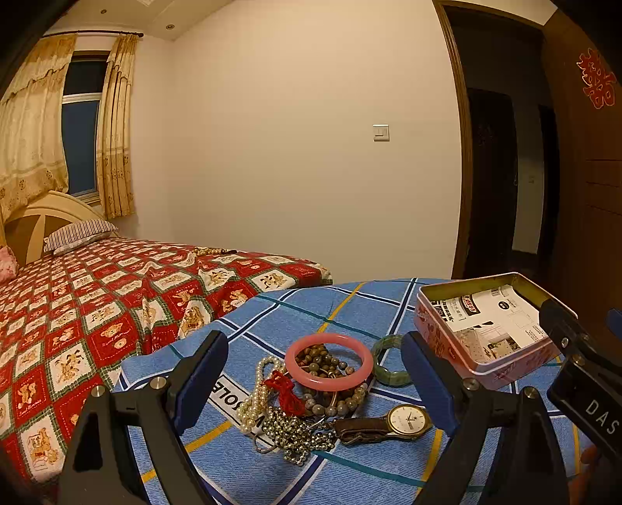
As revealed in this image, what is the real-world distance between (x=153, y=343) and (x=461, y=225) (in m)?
1.362

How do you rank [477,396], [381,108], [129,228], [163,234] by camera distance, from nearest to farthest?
[477,396] < [381,108] < [129,228] < [163,234]

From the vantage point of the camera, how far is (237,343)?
0.254 metres

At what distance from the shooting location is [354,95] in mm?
1077

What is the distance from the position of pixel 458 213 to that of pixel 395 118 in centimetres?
61.6

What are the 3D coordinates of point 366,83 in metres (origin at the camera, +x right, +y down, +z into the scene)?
(0.294, -1.033, 1.021)

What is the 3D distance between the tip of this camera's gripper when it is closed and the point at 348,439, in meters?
0.092

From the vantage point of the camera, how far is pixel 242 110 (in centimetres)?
135.9

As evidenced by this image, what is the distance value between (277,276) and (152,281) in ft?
0.901

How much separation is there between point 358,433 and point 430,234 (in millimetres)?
1261

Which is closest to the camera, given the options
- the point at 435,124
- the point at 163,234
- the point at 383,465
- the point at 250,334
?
the point at 383,465

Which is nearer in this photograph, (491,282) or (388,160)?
(491,282)

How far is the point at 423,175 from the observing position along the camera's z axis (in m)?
1.107

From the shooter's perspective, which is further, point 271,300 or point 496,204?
point 496,204

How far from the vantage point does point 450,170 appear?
1032 millimetres

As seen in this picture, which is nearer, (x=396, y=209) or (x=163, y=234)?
(x=396, y=209)

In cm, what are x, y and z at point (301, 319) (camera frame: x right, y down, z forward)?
(-1.5, 6.5, 30.1)

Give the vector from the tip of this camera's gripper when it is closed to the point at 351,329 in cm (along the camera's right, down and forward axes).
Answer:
(4.6, 3.9, 15.1)

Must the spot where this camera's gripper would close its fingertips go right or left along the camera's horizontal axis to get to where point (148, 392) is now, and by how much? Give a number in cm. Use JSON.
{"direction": "left", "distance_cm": 5.5}

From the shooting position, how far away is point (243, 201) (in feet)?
5.281

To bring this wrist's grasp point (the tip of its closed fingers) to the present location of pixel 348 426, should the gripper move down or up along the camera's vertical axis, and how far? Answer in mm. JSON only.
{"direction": "down", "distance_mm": 80}

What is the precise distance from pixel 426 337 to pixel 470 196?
45.06 inches

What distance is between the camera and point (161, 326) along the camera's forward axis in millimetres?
287

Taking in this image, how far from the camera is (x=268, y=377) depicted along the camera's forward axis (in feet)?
0.668

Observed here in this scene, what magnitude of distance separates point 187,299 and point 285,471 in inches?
12.59

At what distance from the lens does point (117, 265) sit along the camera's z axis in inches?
23.48

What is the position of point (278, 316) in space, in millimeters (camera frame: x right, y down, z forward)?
(-46, 62, 306)
